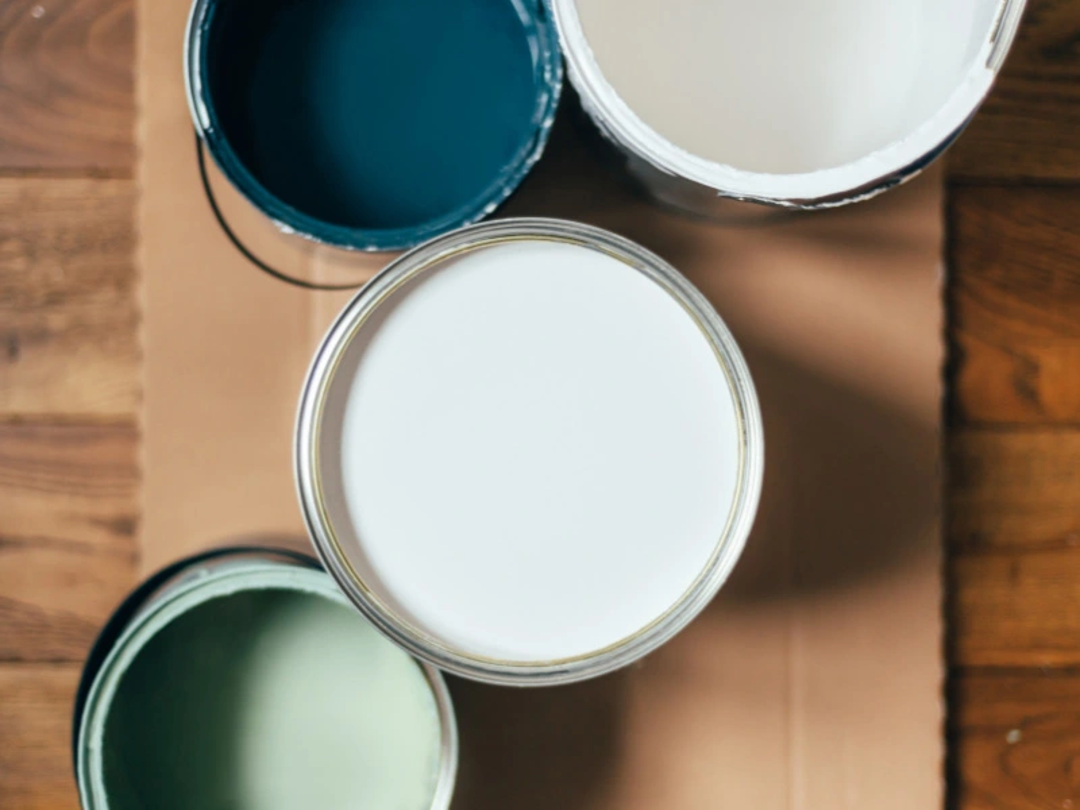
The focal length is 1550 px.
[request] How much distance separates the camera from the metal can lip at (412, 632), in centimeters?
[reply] 55.6 cm
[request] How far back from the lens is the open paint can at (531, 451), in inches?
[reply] 22.2 in
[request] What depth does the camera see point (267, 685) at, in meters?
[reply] 0.625 m
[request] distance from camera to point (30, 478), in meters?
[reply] 0.693 m
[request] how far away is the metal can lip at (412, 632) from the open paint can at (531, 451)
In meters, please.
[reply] 0.078 m
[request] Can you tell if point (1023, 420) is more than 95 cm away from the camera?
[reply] nope
